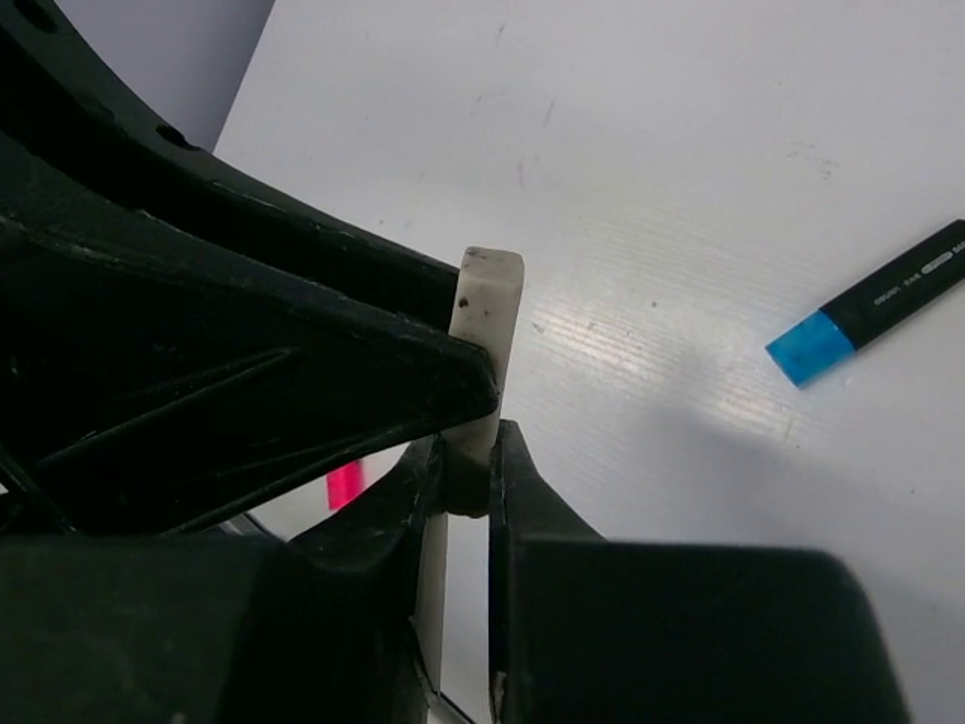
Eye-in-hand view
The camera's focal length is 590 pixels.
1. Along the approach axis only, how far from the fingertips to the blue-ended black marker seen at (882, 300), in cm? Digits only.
12.1
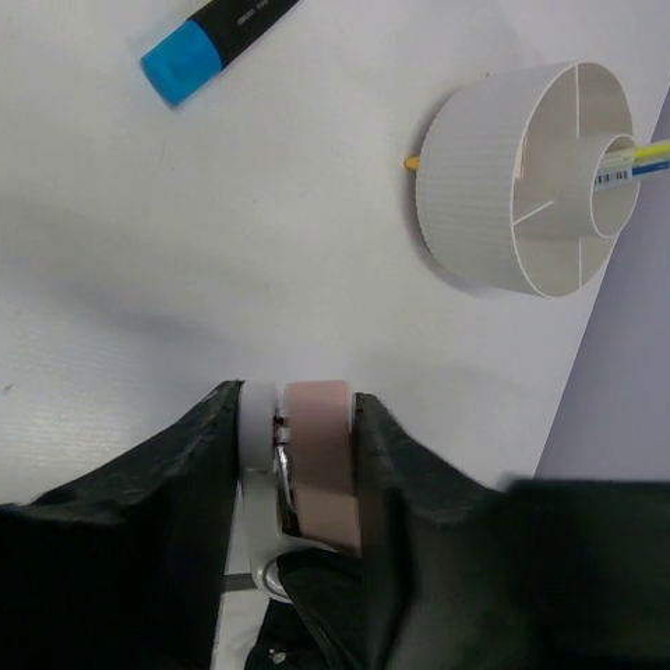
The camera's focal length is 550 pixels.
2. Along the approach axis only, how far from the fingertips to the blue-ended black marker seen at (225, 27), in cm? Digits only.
20.6
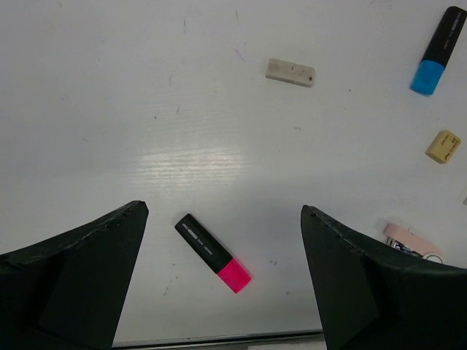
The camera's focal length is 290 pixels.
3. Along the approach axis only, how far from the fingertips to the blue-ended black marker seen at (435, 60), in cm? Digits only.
22.8
